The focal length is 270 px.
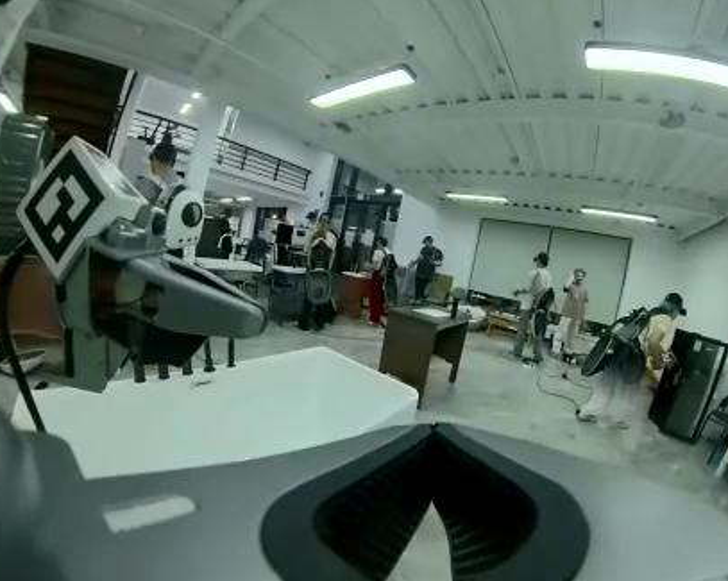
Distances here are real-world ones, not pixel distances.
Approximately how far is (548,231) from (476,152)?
2078 millimetres

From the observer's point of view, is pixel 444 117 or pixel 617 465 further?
pixel 444 117

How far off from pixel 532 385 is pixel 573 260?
2.731 meters

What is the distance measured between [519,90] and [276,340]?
351.7 cm

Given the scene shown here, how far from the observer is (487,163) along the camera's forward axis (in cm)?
342.0

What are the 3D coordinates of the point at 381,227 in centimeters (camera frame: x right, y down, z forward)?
(33.2, -125.2, 533.4)

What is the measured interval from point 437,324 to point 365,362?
45.63 inches

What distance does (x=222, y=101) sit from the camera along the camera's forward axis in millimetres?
2628

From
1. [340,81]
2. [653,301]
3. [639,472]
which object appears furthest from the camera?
[653,301]

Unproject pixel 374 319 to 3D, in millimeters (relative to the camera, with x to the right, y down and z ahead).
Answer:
(166, 463, 4386)

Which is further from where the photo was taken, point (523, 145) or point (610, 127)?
point (523, 145)

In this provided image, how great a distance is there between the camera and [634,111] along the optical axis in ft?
3.744

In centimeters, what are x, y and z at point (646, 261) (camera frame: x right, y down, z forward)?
(448.4, -48.9, 280.5)

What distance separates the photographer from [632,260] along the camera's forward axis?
117.75 inches

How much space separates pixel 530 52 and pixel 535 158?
71.53 inches

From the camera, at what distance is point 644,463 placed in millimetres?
1059

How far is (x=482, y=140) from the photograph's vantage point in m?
2.826

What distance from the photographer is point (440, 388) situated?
2.426 m

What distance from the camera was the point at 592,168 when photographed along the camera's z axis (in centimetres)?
239.4

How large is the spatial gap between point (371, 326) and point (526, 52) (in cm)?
383.3

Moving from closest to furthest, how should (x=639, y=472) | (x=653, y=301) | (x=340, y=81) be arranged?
(x=639, y=472), (x=340, y=81), (x=653, y=301)

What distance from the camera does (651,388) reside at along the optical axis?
2.263 metres

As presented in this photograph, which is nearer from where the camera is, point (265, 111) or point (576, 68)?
point (576, 68)
